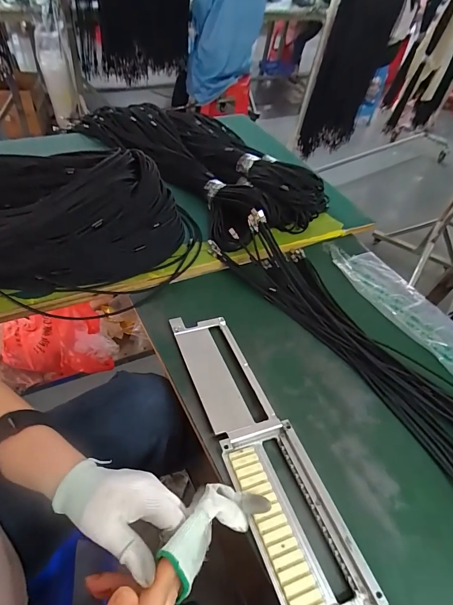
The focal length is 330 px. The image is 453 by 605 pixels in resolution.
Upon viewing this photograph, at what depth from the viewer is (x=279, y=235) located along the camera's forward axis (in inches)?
28.41

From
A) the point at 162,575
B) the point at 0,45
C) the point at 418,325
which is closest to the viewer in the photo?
the point at 162,575

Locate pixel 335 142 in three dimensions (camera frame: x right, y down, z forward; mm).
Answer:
(642, -947, 2247)

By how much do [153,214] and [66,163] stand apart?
253mm

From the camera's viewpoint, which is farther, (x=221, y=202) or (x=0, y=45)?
(x=0, y=45)

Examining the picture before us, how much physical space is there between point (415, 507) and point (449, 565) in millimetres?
61

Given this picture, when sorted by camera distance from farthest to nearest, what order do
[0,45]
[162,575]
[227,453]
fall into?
1. [0,45]
2. [227,453]
3. [162,575]

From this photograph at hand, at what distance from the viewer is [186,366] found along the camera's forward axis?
1.581 feet

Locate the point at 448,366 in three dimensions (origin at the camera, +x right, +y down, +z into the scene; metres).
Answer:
(0.343, 0.105, 0.549)

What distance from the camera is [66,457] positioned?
12.21 inches

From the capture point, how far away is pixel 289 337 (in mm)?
548

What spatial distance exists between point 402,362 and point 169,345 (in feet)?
1.170

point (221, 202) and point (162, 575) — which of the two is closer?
point (162, 575)

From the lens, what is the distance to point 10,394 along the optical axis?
1.161 ft

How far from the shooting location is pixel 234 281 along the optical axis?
614 mm

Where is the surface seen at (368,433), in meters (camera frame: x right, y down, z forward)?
(0.189, 0.179, 0.451)

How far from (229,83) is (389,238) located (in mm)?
1538

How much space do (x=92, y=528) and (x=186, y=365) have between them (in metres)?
0.254

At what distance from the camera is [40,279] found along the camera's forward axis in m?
0.519

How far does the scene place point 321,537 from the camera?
353 millimetres

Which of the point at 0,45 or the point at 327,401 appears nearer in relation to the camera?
the point at 327,401

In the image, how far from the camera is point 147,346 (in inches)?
34.50

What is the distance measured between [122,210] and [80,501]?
403mm
